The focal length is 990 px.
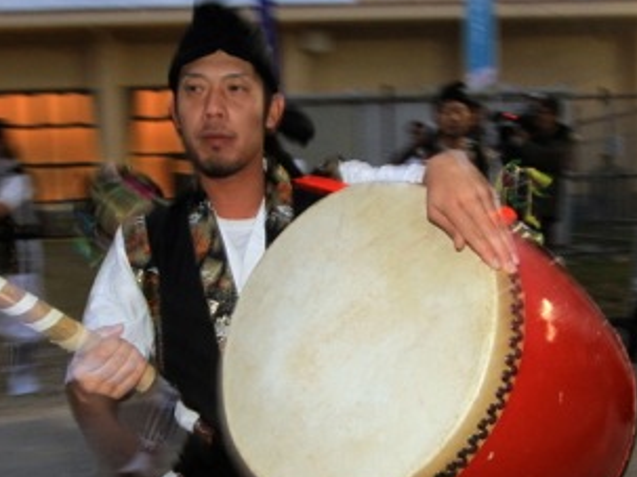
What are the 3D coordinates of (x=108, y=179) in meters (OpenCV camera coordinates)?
(-0.64, -0.18, 3.05)

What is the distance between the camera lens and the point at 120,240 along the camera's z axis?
1828mm

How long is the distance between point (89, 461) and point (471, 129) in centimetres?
254

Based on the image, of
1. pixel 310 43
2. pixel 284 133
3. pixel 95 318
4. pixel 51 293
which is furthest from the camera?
pixel 310 43

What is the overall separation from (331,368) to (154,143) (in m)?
16.7

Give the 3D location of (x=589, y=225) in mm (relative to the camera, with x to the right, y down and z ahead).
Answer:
(2781, -126, 10230)

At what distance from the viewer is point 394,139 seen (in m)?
13.2

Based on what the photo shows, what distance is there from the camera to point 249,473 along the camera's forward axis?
143 centimetres

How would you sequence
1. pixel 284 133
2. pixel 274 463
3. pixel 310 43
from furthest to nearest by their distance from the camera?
1. pixel 310 43
2. pixel 284 133
3. pixel 274 463

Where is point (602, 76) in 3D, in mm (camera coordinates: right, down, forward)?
(4791, -2727, 16933)

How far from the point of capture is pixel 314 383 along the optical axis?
4.75 ft

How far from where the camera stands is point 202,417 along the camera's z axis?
5.70 ft

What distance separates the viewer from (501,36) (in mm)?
16870

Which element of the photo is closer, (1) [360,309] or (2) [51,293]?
(1) [360,309]

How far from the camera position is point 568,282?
1452 millimetres

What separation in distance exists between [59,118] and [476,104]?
44.3 ft

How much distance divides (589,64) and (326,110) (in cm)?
599

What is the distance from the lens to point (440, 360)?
53.3 inches

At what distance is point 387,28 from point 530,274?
15630 mm

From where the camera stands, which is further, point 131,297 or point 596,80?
point 596,80

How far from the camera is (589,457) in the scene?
1372mm

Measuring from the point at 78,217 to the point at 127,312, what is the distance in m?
3.10

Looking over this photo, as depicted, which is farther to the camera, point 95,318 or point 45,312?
point 95,318
